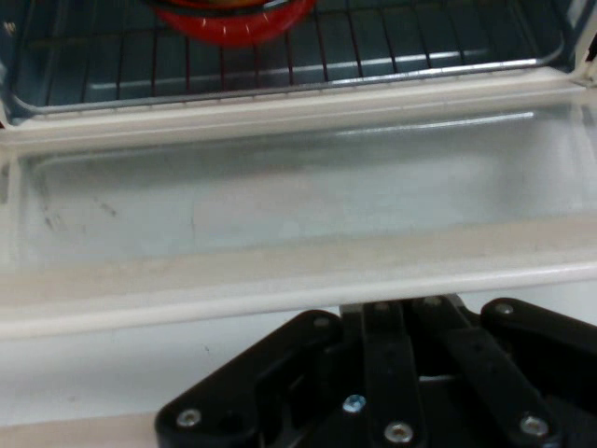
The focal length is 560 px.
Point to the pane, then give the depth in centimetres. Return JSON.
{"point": [298, 186], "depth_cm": 40.1}
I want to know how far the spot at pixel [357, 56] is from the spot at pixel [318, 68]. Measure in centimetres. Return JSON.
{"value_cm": 3.1}
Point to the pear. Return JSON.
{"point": null}
